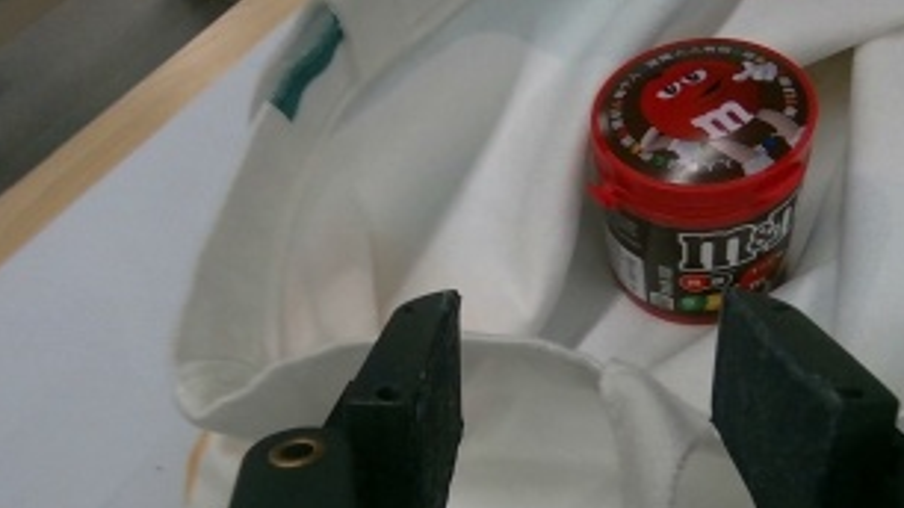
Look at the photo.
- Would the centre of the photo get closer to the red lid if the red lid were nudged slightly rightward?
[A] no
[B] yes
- A
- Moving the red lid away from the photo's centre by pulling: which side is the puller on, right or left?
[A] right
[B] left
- A
